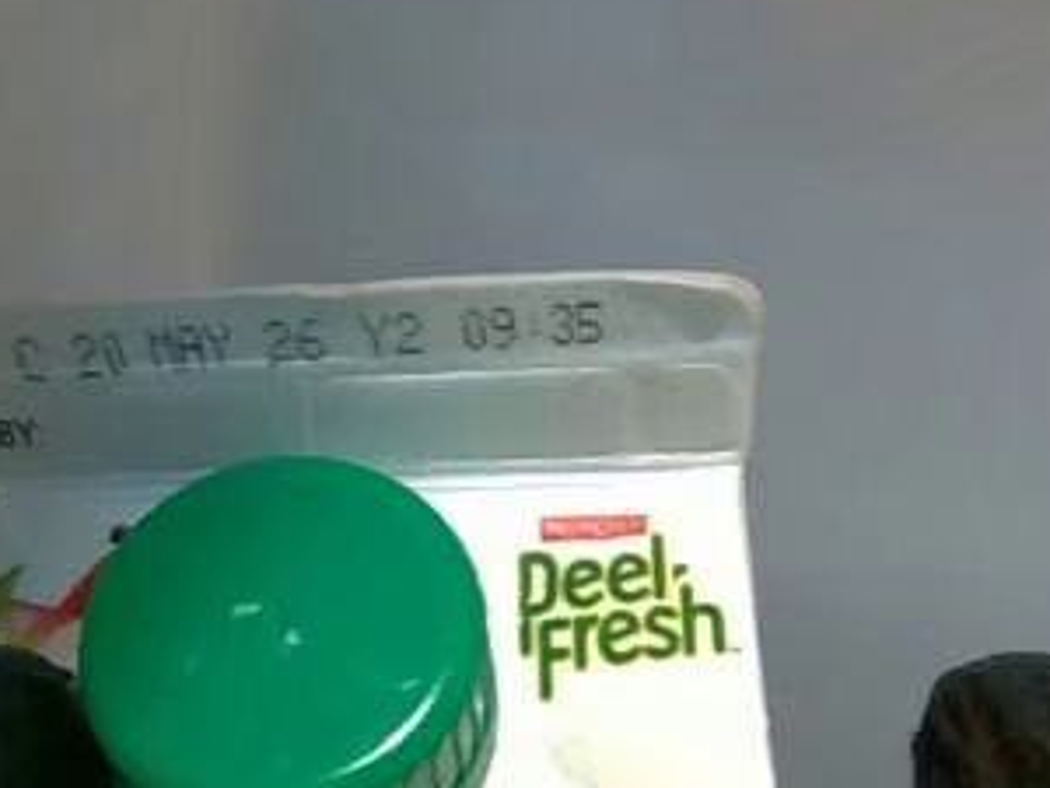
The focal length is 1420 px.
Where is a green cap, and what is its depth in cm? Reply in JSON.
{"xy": [285, 646], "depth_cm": 8.5}
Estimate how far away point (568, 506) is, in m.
0.101
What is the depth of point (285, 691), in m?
0.083
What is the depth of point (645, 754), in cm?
9.4
